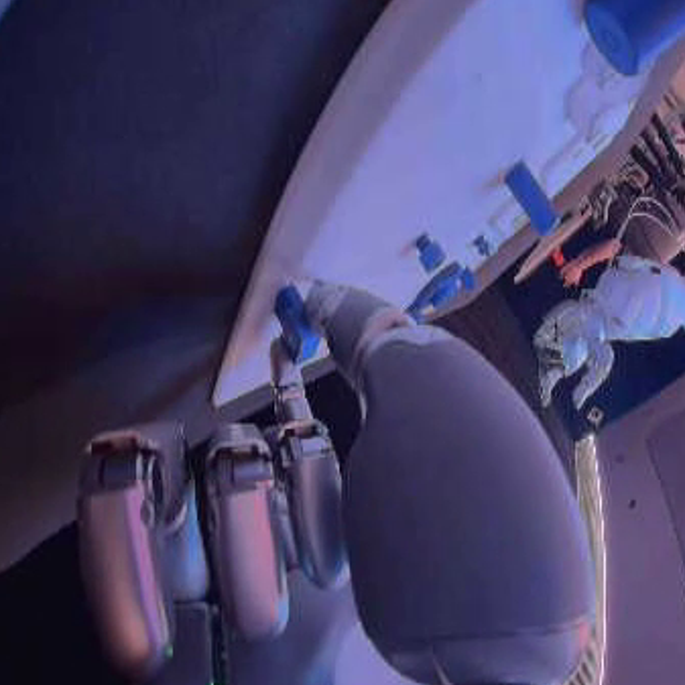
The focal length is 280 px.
Prompt: Is the spot at x=163, y=342 nearer than 3 inches to the camera or not?
Response: no

Prompt: For this image, determine the depth of the spot at x=354, y=173. Use inches.
Response: 3.0 inches

Prompt: what is distance between the spot at x=175, y=314 and the spot at x=271, y=210
Use inches.
Response: 2.0 inches

Prompt: So how far is the spot at x=273, y=212 from the spot at x=354, y=173? Use inches.
Response: 1.4 inches

Prompt: How distant is the spot at x=163, y=342 from the spot at x=312, y=104? Use inches.
Response: 3.7 inches

